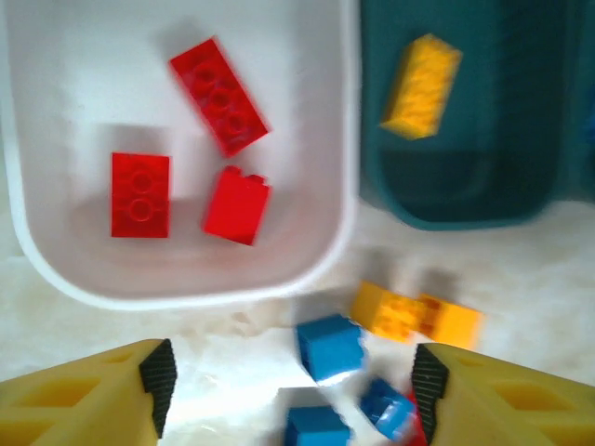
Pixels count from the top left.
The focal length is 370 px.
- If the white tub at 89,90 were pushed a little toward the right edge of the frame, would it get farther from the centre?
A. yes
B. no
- B
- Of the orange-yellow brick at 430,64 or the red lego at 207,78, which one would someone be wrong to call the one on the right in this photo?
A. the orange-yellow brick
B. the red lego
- B
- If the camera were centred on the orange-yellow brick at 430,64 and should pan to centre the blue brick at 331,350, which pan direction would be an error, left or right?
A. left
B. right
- B
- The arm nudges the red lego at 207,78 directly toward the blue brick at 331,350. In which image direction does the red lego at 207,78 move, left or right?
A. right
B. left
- A
